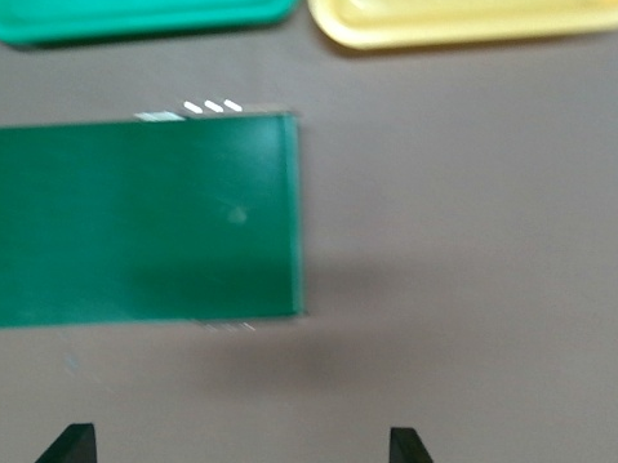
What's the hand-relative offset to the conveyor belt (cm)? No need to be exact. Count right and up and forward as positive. (-13, +6, +21)
